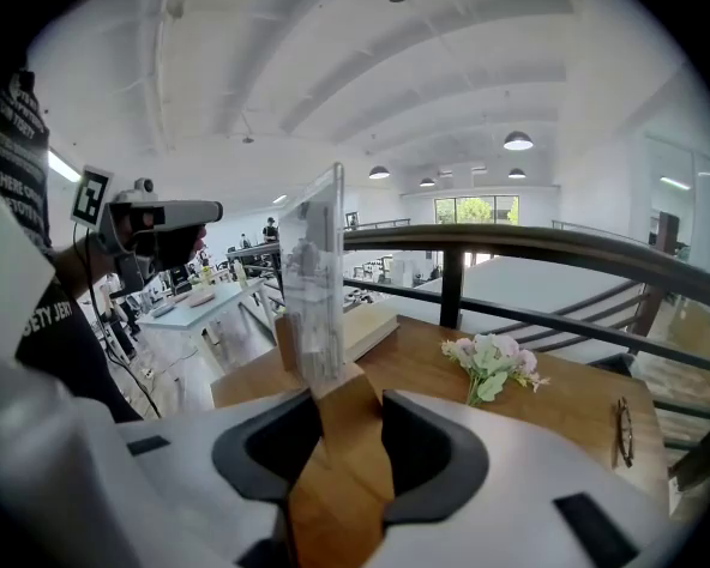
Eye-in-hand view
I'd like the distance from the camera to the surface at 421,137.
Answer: 407.1 cm
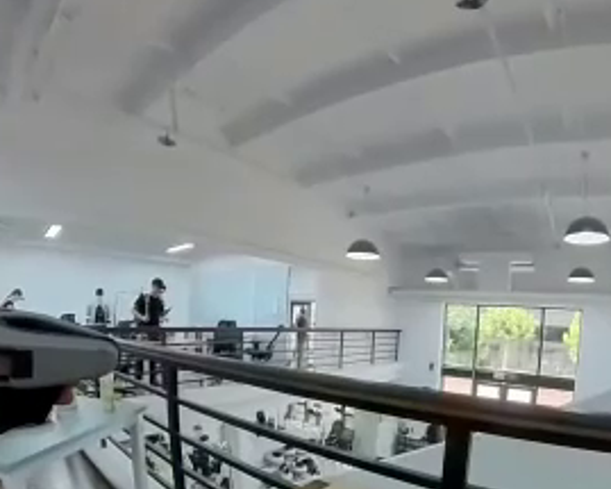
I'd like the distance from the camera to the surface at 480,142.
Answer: 418.3 cm
